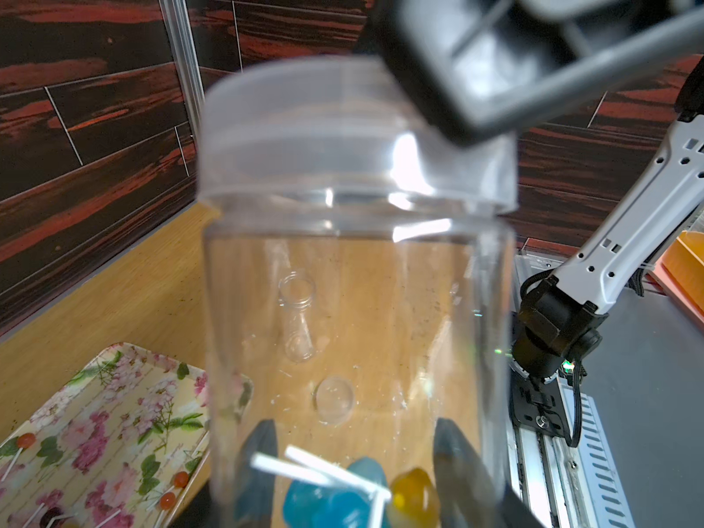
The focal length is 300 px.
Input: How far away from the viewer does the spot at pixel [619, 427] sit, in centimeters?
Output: 40.2 centimeters
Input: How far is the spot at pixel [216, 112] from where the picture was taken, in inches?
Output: 2.0 inches
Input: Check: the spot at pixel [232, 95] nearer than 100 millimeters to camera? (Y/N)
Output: Y
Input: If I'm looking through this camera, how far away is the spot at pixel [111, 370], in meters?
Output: 0.393 meters
